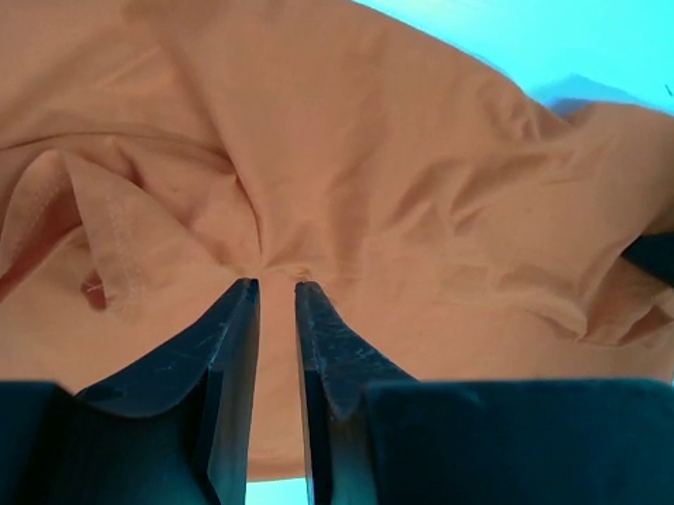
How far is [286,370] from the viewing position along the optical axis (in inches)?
12.85

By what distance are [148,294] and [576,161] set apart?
25.4 cm

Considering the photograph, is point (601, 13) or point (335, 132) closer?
point (335, 132)

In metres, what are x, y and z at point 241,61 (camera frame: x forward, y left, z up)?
(0.226, 0.040, 0.081)

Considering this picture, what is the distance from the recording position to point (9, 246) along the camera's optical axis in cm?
21.2

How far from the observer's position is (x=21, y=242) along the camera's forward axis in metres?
0.215

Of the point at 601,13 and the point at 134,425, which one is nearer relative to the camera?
the point at 134,425

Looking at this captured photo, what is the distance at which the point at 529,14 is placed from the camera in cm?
28.6

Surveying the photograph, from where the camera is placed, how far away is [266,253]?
27.7 centimetres

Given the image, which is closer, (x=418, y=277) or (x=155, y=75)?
(x=155, y=75)

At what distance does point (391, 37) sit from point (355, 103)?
35mm

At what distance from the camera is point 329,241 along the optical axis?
29.5 cm

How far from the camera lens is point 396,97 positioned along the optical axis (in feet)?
0.885

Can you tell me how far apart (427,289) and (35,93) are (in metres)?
0.231

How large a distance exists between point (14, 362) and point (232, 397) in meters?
0.211

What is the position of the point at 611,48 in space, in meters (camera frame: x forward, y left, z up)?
(0.315, -0.154, 0.115)

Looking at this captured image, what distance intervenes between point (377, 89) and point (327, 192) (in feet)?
0.184

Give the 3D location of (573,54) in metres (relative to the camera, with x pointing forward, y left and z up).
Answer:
(0.307, -0.130, 0.109)

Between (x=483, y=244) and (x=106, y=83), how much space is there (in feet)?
0.734

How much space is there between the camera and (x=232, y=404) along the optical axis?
0.103 m

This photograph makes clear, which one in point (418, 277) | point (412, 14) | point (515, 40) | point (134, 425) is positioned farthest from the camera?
point (418, 277)

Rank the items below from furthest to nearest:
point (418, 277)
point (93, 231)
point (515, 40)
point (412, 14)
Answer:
point (418, 277)
point (515, 40)
point (412, 14)
point (93, 231)

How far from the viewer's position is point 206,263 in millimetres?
243
